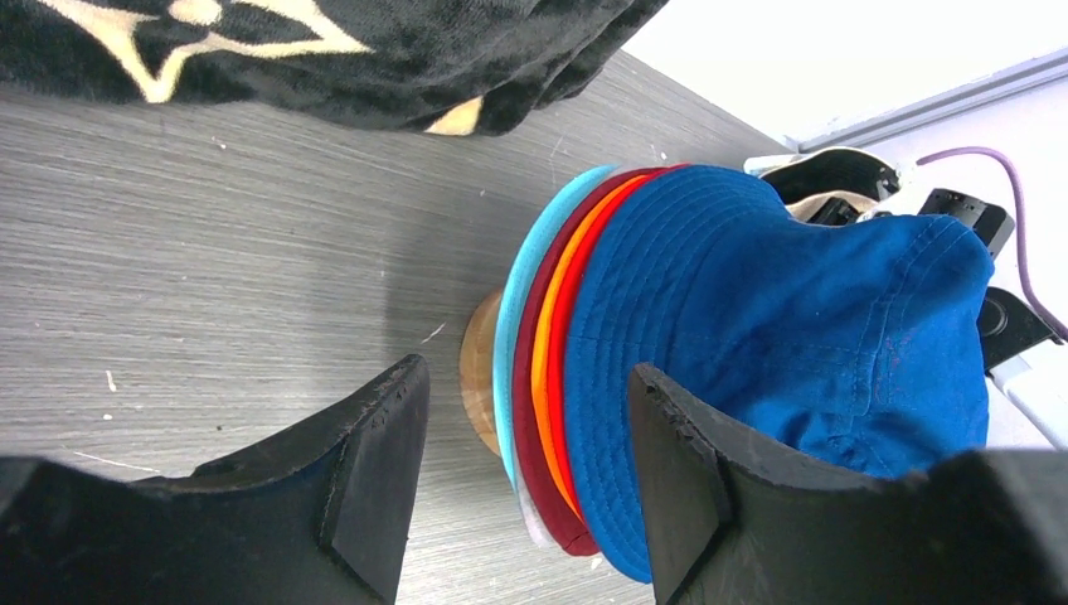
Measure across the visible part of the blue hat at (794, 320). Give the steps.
Real size ≈ 19.1 cm
Opposite edges: (566, 414), (982, 245)
Size in the image = √((982 − 566)² + (414 − 245)²) = 449 px
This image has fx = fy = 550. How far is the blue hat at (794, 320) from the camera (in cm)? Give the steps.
Distance = focal length × real size / size in the image = 550 × 19.1 / 449 = 23.4 cm
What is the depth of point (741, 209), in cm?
28.6
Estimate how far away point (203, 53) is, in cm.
27.5
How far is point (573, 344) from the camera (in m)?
0.26
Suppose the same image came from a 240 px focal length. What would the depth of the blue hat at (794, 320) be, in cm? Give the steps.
Distance = focal length × real size / size in the image = 240 × 19.1 / 449 = 10.2 cm
